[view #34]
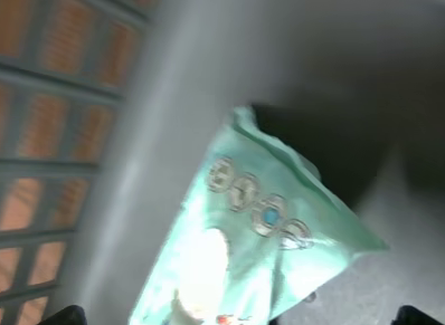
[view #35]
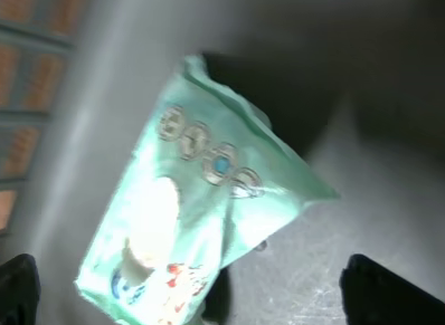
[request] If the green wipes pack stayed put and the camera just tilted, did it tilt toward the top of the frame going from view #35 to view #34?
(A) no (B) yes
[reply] B
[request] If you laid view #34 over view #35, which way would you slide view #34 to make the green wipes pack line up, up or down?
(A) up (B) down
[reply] A
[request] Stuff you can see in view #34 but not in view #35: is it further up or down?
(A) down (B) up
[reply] B
